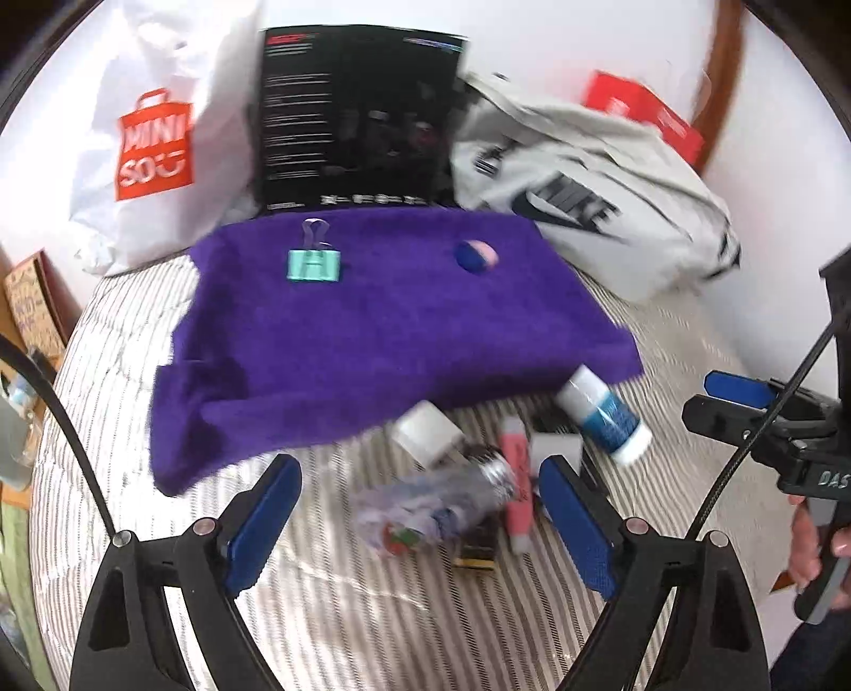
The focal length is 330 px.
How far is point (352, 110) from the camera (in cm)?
25.5
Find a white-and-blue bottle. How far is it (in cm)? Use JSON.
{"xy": [607, 412], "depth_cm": 19.8}
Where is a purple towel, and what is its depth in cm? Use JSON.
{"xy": [372, 323], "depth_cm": 24.6}
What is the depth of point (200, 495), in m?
0.152
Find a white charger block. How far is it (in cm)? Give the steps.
Location: (425, 434)
Edges: (404, 414), (447, 454)
Span in the image = sqrt((447 - 404)^2 + (454 - 414)^2) = 59 px
Real span: about 3.3 cm
Distance from the camera = focal length * real span / span in the image = 330 * 3.3 / 59 = 18.5 cm
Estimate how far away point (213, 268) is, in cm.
22.2
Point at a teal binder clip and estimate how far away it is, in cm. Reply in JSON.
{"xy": [314, 264], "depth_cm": 25.9}
